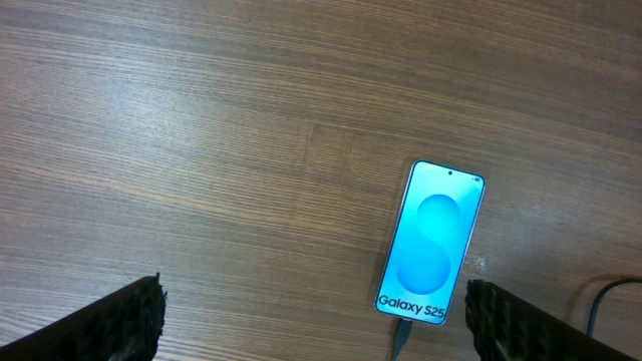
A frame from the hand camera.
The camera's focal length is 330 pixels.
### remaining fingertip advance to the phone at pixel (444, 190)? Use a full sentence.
Measured along the approach axis, the fingertips are short of the phone at pixel (444, 190) by 19.3 cm.

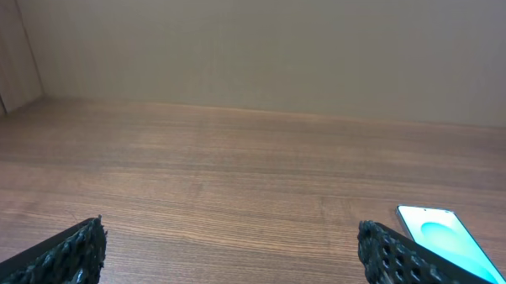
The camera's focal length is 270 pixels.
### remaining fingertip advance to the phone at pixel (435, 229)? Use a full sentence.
Measured along the approach axis, the fingertips are short of the phone at pixel (435, 229) by 16.8 cm.

